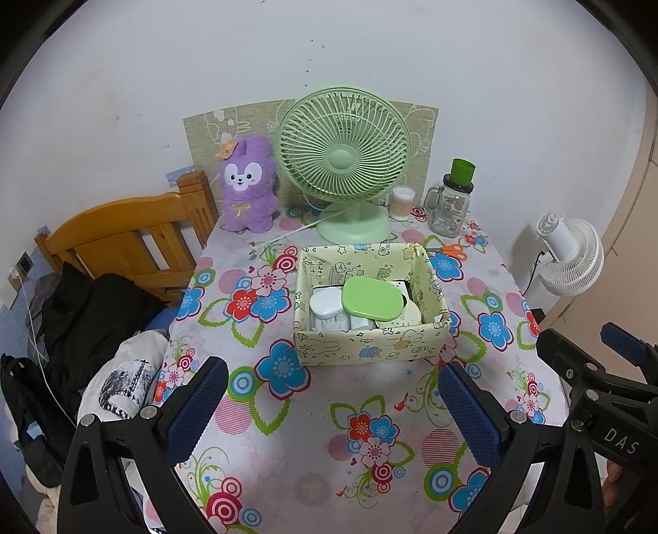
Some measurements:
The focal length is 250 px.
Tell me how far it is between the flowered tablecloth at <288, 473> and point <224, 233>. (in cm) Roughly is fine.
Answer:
52
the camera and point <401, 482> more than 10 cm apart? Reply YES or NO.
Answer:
YES.
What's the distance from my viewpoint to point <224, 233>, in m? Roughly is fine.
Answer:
0.57
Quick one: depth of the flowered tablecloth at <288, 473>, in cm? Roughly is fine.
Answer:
25
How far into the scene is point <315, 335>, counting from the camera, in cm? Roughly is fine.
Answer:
28
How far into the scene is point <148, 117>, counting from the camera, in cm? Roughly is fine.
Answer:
39
